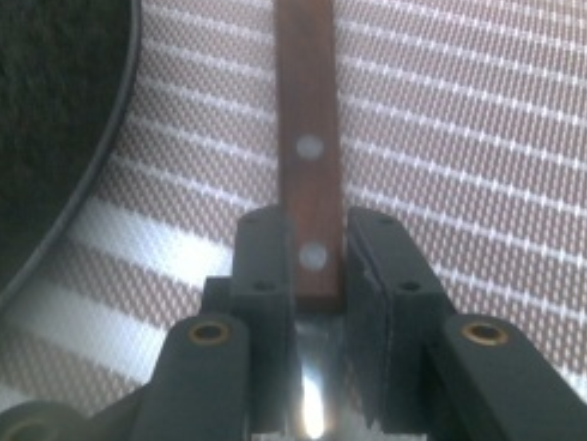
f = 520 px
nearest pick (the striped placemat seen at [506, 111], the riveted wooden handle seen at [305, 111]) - the riveted wooden handle
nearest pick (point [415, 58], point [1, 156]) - point [1, 156]
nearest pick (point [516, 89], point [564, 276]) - point [564, 276]
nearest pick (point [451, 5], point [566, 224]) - point [566, 224]
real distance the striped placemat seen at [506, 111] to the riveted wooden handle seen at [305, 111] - 63 mm
